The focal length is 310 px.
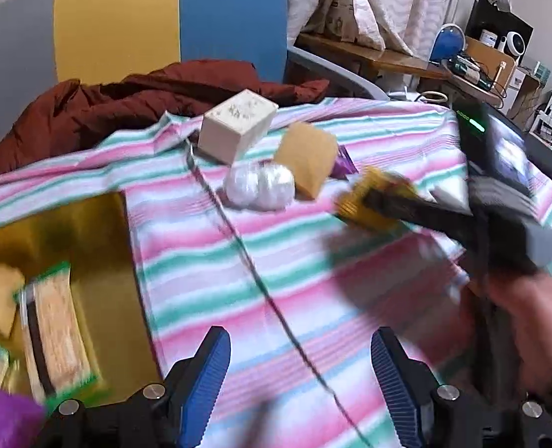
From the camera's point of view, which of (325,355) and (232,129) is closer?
(325,355)

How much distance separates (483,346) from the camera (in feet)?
0.531

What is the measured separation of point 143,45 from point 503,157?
902 millimetres

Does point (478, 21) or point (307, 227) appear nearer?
point (307, 227)

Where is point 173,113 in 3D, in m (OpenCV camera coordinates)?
(-0.180, -0.194, 0.487)

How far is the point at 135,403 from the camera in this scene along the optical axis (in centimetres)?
6.7

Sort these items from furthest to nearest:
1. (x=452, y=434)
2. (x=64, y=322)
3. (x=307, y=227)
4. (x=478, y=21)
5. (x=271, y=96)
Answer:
(x=478, y=21) → (x=271, y=96) → (x=307, y=227) → (x=64, y=322) → (x=452, y=434)

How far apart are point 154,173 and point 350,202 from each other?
21.4 cm

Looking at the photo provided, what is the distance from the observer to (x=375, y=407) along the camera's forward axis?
0.162m

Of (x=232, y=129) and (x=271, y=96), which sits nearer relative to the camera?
(x=232, y=129)

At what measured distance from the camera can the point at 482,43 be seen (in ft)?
5.058

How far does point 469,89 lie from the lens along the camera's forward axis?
1.364 meters

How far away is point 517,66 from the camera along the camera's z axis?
1509 millimetres

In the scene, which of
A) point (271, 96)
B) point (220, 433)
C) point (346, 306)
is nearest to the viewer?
point (220, 433)

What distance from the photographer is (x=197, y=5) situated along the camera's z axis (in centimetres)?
72.0

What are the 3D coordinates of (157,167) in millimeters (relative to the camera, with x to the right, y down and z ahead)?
(-137, -67, 330)

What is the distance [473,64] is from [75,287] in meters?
2.174

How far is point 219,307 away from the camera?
208mm

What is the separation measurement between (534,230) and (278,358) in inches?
7.05

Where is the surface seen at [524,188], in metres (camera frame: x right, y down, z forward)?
(0.181, -0.032, 0.169)

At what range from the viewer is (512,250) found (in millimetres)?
128

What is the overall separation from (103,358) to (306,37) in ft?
4.254

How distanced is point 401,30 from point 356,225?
1.455 meters
